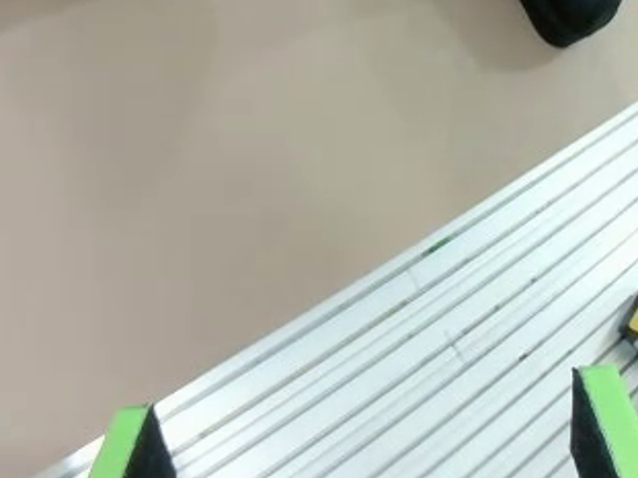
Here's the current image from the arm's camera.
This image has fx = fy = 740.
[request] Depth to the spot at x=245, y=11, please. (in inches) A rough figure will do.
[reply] 24 inches
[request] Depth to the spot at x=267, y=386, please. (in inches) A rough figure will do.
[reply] 27 inches
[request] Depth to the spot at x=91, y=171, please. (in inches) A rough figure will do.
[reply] 21 inches
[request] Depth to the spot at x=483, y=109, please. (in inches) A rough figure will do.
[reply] 26 inches
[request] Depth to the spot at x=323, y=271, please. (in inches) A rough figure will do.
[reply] 22 inches
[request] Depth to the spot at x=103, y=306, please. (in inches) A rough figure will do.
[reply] 20 inches
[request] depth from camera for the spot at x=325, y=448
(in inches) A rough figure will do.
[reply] 27 inches
